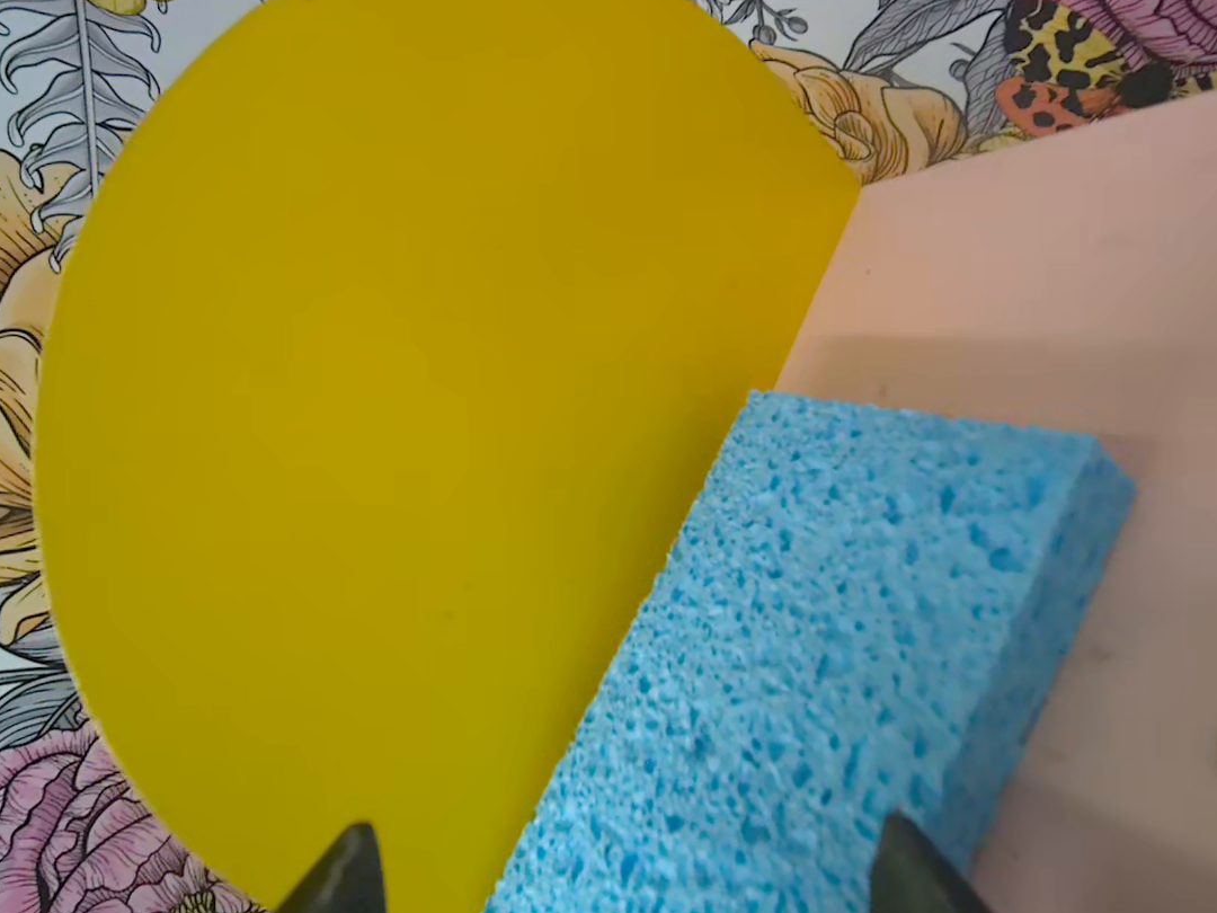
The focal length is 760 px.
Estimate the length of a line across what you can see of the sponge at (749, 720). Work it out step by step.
True span ≈ 7.3 cm
Edges: (614, 658), (985, 828)
Span in pixels = √((985 - 614)² + (828 - 658)²) = 408 px
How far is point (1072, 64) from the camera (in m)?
0.409
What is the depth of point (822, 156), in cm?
19.5
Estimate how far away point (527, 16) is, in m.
0.151
